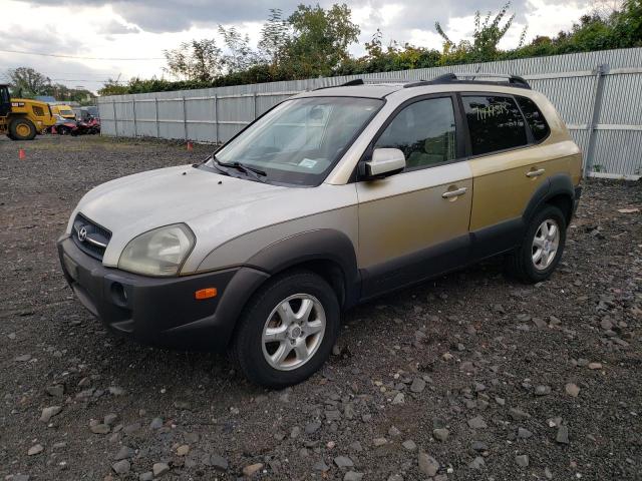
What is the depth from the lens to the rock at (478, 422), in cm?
276.8
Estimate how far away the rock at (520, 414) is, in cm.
283.6
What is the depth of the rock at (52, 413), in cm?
284.8
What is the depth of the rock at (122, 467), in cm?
245.3
